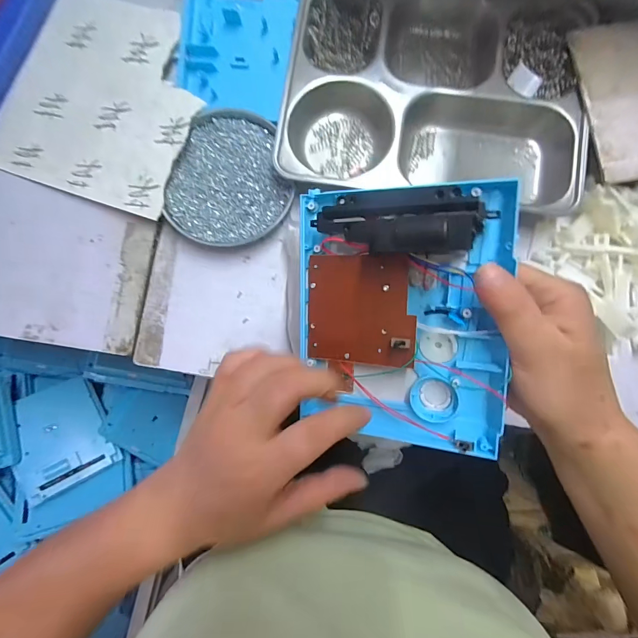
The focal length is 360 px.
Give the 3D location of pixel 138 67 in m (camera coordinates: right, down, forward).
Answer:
(-0.184, -0.257, 0.366)

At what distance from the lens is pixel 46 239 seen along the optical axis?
370mm

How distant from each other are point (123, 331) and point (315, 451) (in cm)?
25.7

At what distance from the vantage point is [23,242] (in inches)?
14.85

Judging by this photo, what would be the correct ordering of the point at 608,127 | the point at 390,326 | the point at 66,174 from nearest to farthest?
the point at 390,326, the point at 608,127, the point at 66,174

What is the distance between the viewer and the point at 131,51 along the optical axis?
369 mm

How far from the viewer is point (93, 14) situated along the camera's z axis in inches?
14.96

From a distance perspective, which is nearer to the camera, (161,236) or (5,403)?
(161,236)

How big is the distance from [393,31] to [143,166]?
283 mm

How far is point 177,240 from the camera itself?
36.9 centimetres

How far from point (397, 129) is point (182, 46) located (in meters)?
0.236

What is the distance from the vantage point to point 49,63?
378 millimetres

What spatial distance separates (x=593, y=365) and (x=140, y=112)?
434 millimetres

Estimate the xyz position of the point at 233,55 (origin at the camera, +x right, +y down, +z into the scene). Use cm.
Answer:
(-8.8, -27.2, 37.0)

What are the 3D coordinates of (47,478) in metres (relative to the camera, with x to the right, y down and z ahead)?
(-0.400, 0.235, 0.528)

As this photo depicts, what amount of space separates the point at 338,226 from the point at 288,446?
0.440 feet

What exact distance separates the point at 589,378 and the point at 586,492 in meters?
0.092

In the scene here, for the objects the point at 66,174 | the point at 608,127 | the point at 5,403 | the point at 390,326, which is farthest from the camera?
the point at 5,403

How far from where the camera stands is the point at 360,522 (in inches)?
12.45

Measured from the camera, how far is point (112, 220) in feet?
1.197

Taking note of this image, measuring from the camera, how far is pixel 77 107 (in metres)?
0.371

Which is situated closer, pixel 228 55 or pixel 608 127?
pixel 608 127

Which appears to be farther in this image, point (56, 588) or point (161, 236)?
point (161, 236)
